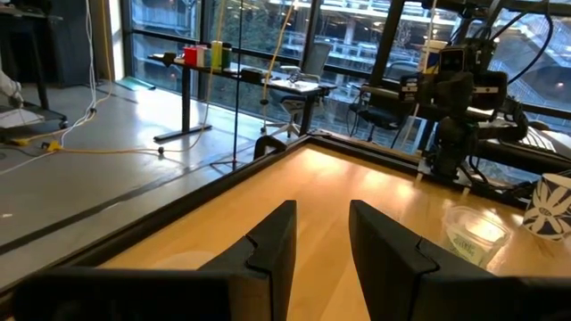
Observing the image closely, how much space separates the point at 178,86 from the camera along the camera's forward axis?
4404mm

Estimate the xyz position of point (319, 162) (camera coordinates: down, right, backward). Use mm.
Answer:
(-1, 81, -737)

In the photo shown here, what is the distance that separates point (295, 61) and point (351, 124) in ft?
3.496

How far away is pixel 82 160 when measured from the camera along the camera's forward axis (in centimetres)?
233.4

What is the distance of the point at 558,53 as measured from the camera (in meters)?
2.548

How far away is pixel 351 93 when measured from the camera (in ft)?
11.211

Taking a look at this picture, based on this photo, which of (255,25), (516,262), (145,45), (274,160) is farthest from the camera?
(145,45)

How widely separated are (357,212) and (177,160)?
2709 millimetres

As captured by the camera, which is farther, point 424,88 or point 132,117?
point 132,117

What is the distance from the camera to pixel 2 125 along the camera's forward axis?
7.932ft

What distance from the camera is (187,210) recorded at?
45.0cm

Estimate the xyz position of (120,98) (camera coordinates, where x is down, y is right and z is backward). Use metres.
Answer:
(-0.899, -2.321, -3.977)

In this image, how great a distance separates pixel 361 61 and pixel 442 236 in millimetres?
3251

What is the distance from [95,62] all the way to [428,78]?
5.099 metres

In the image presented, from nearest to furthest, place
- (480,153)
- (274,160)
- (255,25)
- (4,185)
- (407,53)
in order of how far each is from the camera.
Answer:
(274,160) → (480,153) → (4,185) → (407,53) → (255,25)

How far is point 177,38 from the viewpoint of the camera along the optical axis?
415.2 centimetres

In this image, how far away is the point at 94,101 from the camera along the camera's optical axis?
3669 millimetres

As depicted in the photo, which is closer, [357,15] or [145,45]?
[357,15]

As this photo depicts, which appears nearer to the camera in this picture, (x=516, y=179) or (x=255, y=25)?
(x=516, y=179)

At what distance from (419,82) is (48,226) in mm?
1969

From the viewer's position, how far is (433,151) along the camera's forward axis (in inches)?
29.90

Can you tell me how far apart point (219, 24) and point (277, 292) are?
4092mm

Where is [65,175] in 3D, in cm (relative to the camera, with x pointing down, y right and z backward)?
(8.8, -163.7, -210.1)
